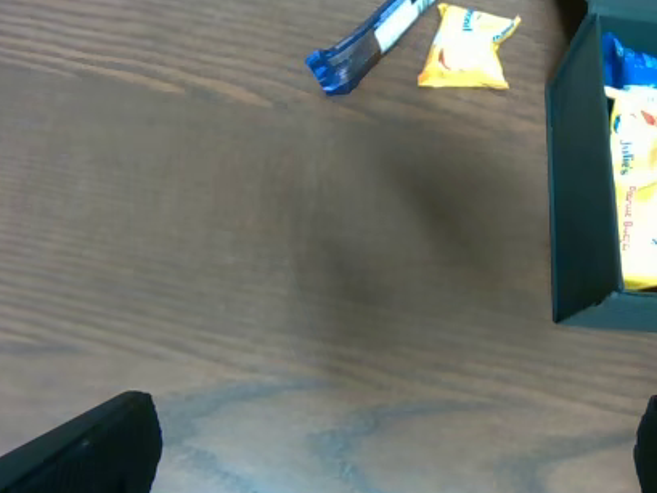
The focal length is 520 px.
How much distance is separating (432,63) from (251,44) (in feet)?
0.442

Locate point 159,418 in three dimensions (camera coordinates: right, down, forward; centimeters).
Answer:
(-9.3, 9.7, 30.8)

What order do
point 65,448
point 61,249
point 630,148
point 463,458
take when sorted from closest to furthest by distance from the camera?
point 65,448, point 630,148, point 463,458, point 61,249

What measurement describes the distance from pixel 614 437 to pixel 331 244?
0.208 meters

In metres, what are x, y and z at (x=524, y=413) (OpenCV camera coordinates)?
(0.117, 0.099, 0.299)

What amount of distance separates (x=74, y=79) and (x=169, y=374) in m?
0.221

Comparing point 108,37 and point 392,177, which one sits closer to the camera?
point 392,177

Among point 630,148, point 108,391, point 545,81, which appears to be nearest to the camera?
point 630,148

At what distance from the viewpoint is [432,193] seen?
348 mm

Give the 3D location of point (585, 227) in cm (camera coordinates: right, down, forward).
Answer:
(14.8, -1.1, 28.3)

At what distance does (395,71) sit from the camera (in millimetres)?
380

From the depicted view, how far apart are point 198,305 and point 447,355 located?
0.154 m

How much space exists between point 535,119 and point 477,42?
0.228 ft

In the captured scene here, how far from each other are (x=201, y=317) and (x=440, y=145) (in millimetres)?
194

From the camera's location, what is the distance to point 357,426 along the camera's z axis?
0.302 m

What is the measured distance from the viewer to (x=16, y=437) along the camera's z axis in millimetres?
308

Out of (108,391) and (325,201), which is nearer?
(108,391)

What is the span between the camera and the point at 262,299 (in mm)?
328

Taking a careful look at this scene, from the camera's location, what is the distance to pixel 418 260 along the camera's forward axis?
33.2 cm

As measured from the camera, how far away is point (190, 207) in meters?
0.350

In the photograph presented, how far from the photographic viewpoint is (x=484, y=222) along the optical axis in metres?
0.339

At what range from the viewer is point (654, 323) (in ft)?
0.932
